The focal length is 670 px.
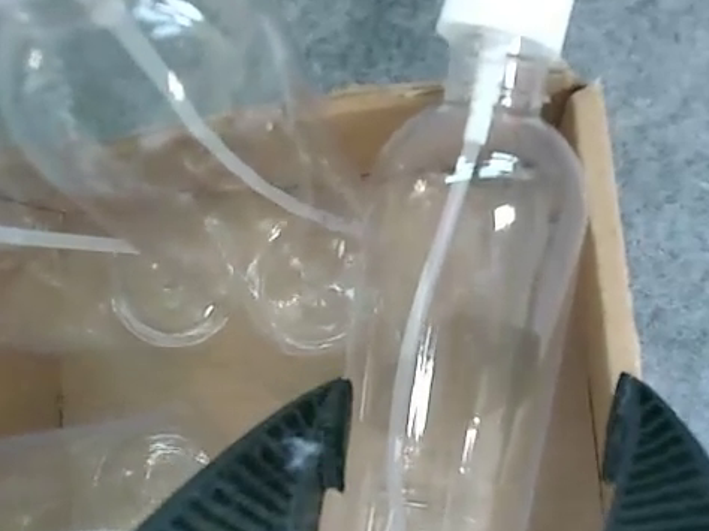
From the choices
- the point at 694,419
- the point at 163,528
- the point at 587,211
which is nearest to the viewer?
the point at 163,528

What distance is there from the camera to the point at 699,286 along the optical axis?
0.496ft

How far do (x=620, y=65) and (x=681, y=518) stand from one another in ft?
0.369

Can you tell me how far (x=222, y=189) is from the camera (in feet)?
0.570

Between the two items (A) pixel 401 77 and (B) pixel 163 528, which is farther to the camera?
(A) pixel 401 77

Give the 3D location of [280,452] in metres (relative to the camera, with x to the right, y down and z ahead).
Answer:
(-0.011, 0.027, 0.098)

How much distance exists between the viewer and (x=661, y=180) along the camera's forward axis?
6.11 inches

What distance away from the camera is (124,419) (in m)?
0.187

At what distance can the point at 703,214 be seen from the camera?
5.98 inches

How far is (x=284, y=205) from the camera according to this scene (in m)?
0.172

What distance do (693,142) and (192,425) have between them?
144 mm

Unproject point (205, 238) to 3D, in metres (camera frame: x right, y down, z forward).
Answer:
(-0.039, -0.007, 0.181)

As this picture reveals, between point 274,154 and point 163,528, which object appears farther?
point 274,154

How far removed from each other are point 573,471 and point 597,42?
10.4 cm

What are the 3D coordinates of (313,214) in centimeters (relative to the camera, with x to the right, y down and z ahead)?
(-1.0, -1.3, 17.3)

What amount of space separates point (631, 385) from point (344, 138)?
78 millimetres

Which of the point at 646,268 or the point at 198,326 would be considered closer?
the point at 646,268

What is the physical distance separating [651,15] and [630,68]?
0.044ft

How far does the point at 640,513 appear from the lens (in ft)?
0.286

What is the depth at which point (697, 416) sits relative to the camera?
0.490ft

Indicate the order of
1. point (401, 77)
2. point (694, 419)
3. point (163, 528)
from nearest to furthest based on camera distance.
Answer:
point (163, 528) → point (694, 419) → point (401, 77)

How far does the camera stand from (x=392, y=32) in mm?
176

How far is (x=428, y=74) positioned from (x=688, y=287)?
0.083m
